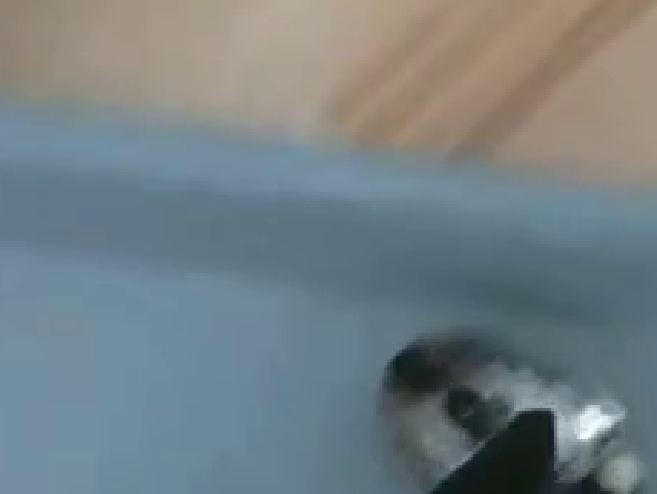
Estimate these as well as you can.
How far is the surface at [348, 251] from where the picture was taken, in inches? 6.2 in from the camera.
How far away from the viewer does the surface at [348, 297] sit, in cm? That's 16.6 cm.
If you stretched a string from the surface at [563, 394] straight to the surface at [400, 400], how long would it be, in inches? Looks like 1.1 in.
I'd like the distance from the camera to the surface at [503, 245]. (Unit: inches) Depth: 5.9 in.
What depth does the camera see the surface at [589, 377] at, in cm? Roughly 16.0 cm.
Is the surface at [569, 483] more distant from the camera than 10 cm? Yes.
